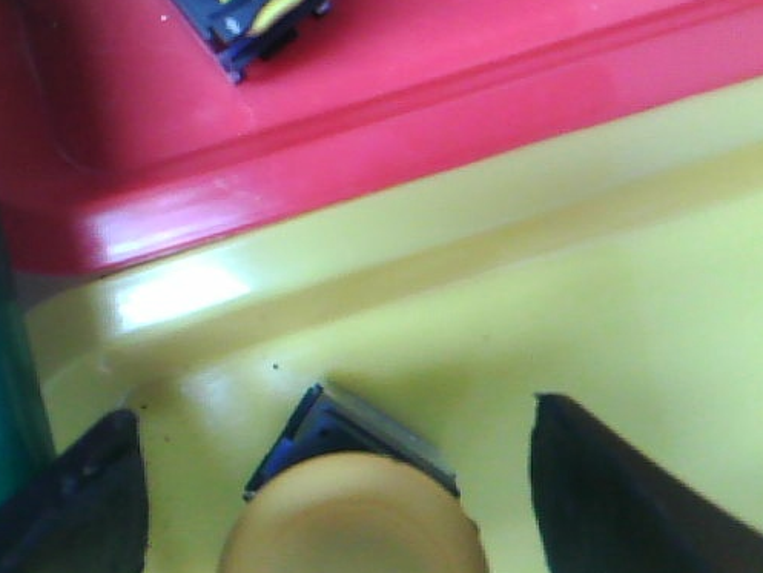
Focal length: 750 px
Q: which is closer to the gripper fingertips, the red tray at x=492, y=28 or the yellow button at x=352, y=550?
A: yellow button
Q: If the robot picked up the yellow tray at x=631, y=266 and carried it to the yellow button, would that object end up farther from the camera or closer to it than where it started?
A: closer
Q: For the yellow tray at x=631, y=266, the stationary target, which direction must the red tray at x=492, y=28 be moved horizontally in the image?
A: right
